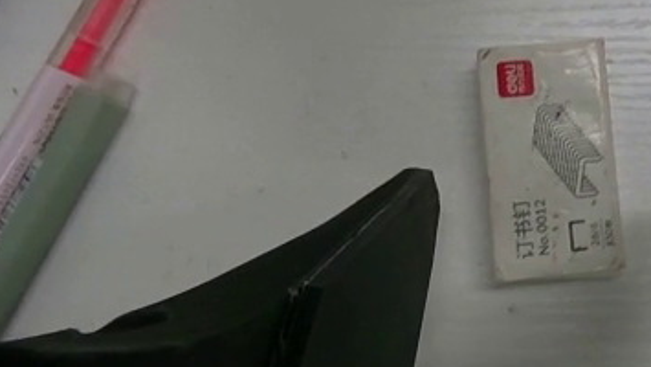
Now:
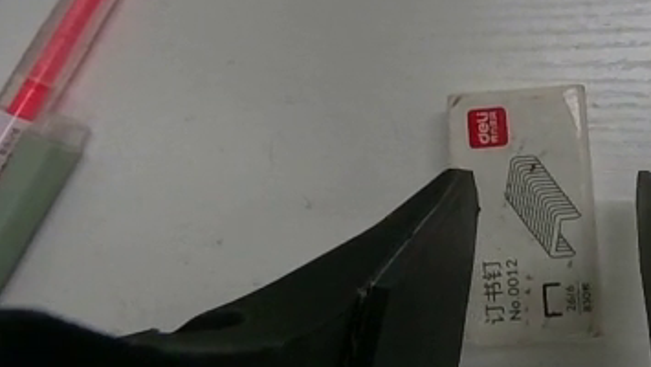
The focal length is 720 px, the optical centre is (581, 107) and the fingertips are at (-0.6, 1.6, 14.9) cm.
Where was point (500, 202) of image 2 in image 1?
[528, 146]
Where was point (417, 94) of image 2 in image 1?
[445, 51]
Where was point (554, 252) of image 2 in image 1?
[579, 192]
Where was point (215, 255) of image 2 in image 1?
[256, 203]
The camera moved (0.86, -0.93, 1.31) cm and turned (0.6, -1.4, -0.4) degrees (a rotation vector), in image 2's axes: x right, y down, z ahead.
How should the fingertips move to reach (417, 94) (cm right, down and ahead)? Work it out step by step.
Match in image 1: (445, 51)
Lens distortion: small
With the camera's turn undone = (445, 51) rotated by (-0.6, 1.4, 0.4) degrees = (464, 58)
Parallax in x = 464 − 417 = 47 px
Pixels from centre = 464 − 581 = -117 px
Depth = (focal length × move right − pixels from centre × move ahead) / parallax = (720 × 0.86 − (-117) × 1.31) / 47 = (619.2 − (-153.27)) / 47 = 772.47 / 47 = 16.4 cm
Right of the camera = (x − centre x) × depth / focal length = (417 − 581) × 16.4 / 720 = -3.7 cm
Down from the camera = (y − centre y) × depth / focal length = (94 − 107) × 16.4 / 720 = -0.3 cm
From the fingertips = (right, down, depth) − fingertips = (-3.7, -0.3, 16.4) − (-0.6, 1.6, 14.9) = (-3.1, -1.9, 1.5) cm
Between the fingers? no
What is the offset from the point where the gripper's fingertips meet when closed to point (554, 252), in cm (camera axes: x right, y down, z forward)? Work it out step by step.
Match in image 1: (579, 192)
Lens distortion: small
With the camera's turn undone = (579, 192) rotated by (-0.6, 1.4, 0.4) degrees = (596, 200)
Parallax in y = 200 − 252 = -52 px
Pixels from centre = 200 − 107 = 93 px
Depth = (focal length × move down − pixels from centre × move ahead) / parallax = (720 × (-0.93) − 93 × 1.31) / (-52) = (-669.6 − 121.83) / (-52) = -791.43 / (-52) = 15.2 cm
Right of the camera = (x − centre x) × depth / focal length = (554 − 581) × 15.2 / 720 = -0.6 cm
Down from the camera = (y − centre y) × depth / focal length = (252 − 107) × 15.2 / 720 = 3.1 cm
From the fingertips = (right, down, depth) − fingertips = (-0.6, 3.1, 15.2) − (-0.6, 1.6, 14.9) = (0.0, 1.5, 0.3) cm
Between the fingers? maybe
